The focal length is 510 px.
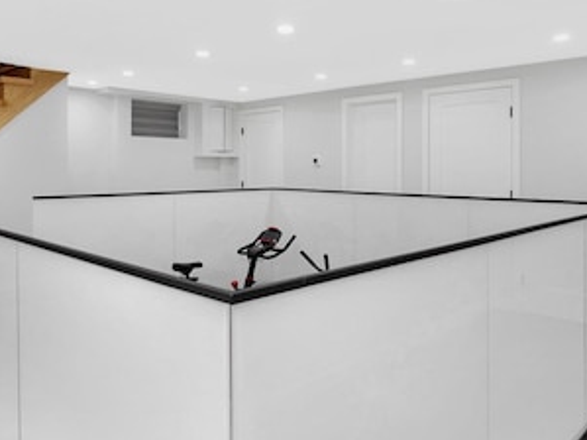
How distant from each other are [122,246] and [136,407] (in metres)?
3.24

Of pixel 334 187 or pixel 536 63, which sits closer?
pixel 536 63

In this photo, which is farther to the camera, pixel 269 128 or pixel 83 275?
pixel 269 128

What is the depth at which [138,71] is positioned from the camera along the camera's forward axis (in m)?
5.16

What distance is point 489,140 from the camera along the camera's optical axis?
535cm

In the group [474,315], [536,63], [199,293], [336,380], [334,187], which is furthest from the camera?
[334,187]

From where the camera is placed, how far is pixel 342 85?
20.5 feet

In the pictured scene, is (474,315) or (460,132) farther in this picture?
(460,132)

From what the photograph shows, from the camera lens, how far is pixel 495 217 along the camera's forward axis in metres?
3.84

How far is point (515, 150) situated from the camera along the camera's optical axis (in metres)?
5.16

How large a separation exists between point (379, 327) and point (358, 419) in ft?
0.74

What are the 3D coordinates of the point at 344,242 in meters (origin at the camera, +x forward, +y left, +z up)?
(4.85, -0.46, -0.19)

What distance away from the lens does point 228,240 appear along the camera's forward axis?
16.4ft

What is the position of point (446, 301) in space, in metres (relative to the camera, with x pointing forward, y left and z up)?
(1.58, -0.45, -0.24)

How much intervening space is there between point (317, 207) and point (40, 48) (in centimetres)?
287

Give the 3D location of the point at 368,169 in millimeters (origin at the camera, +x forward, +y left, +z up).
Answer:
(6437, -908, 656)

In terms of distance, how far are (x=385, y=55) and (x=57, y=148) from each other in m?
3.54

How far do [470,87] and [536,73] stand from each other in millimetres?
665

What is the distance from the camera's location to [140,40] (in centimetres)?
390

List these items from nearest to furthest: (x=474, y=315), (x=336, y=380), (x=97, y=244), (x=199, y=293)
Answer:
(x=199, y=293), (x=336, y=380), (x=474, y=315), (x=97, y=244)

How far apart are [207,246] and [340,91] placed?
2.98 m

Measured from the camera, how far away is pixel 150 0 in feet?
9.78

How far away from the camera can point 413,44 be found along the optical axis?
4145mm
